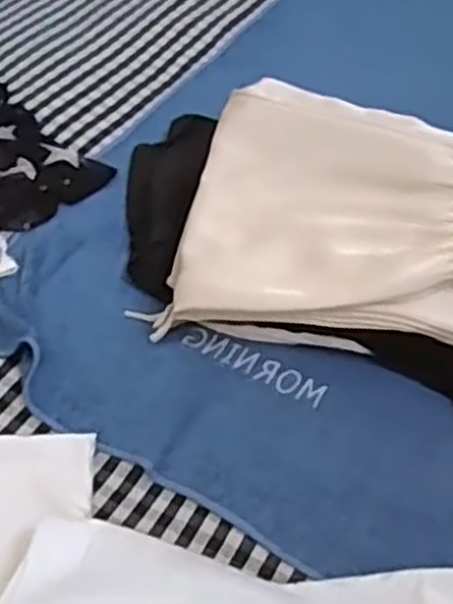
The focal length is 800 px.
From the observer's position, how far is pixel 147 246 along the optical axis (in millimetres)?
860

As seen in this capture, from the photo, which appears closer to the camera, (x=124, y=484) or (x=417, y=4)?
(x=124, y=484)

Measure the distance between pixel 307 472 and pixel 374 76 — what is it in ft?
2.23

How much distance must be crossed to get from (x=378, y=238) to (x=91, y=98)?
1.585 ft

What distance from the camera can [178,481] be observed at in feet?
2.31

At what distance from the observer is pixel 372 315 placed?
763 millimetres

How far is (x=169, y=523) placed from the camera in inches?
26.98

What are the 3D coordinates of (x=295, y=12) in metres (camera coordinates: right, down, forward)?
(0.108, -0.449, 1.225)

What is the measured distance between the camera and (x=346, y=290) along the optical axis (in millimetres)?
766

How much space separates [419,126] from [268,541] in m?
0.49

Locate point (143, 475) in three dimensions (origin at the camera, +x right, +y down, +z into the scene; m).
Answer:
(-0.074, 0.154, 0.717)

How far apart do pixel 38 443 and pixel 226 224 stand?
0.937ft

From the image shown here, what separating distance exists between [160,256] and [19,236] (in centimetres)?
17.1

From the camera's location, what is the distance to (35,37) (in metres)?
1.19

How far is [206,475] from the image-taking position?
70.3 centimetres

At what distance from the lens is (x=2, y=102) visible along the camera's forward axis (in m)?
1.03

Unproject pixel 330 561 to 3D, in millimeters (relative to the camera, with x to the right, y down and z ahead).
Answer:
(86, 213, 655)

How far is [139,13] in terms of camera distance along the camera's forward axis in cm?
122.7

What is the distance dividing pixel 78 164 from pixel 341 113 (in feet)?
1.06

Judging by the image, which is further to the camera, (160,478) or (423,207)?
(423,207)

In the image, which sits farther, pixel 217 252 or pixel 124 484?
pixel 217 252

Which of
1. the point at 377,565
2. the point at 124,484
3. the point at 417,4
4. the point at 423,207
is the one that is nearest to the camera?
the point at 377,565

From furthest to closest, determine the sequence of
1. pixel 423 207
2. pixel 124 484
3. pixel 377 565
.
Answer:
1. pixel 423 207
2. pixel 124 484
3. pixel 377 565
